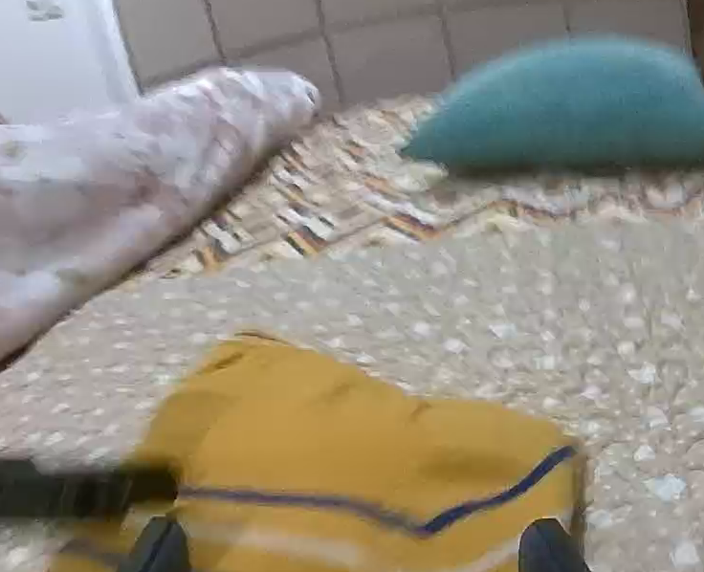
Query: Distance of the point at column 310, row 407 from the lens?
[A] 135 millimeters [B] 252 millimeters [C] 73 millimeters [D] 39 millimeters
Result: [B] 252 millimeters
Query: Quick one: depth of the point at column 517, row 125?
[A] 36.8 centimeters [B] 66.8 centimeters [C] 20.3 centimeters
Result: [B] 66.8 centimeters
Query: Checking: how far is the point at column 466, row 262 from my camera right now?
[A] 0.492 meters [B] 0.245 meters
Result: [A] 0.492 meters
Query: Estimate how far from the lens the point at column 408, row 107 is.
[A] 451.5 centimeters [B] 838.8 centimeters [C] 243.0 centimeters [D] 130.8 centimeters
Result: [D] 130.8 centimeters
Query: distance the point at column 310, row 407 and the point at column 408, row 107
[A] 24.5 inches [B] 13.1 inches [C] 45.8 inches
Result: [C] 45.8 inches
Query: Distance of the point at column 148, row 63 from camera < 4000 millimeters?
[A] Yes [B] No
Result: [A] Yes
